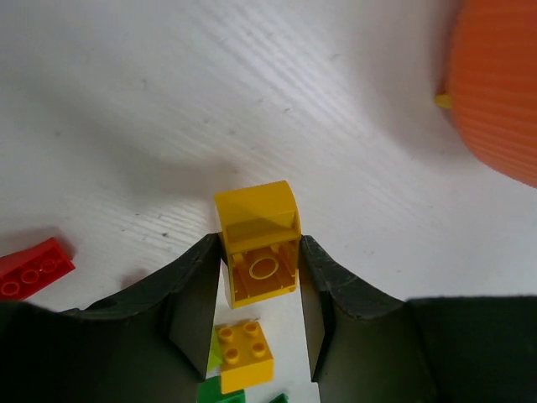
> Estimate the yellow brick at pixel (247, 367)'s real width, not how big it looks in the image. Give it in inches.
roughly 1.1 in
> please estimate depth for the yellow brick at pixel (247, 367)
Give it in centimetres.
Roughly 18.7 cm.
